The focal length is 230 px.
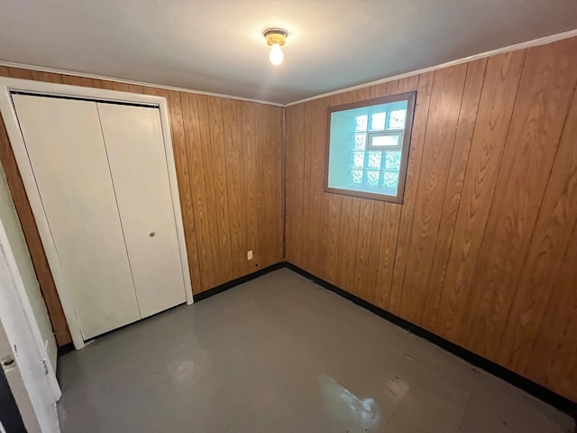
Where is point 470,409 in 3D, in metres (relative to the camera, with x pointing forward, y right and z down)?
(1.44, 1.13, 1.21)

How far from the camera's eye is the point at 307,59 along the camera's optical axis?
1.44m

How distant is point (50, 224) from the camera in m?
1.70

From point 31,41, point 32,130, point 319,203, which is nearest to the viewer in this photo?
point 31,41

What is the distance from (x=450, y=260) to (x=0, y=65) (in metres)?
3.28

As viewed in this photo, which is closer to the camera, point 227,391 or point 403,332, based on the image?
point 227,391

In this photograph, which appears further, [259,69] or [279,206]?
[279,206]

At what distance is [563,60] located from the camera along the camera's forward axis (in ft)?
3.95

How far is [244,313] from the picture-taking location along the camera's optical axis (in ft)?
7.70

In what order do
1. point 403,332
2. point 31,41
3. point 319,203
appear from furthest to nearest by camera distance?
point 319,203 → point 403,332 → point 31,41

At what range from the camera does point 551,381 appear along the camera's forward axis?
1460 mm

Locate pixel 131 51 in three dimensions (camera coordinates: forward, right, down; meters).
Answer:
(1.30, -0.89, -0.93)

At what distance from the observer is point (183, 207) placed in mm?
2275

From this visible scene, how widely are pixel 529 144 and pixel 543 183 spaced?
24cm

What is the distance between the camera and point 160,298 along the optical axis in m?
2.31

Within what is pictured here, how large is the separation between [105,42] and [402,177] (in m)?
2.09

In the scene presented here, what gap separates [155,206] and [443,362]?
2.72 m

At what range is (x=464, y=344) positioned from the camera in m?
1.78

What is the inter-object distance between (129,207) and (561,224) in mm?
3010

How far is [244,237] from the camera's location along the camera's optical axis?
2824 mm

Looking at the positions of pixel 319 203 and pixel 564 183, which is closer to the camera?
pixel 564 183

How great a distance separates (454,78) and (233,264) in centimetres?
263

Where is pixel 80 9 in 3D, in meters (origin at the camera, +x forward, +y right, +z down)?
(0.90, -0.81, -0.80)
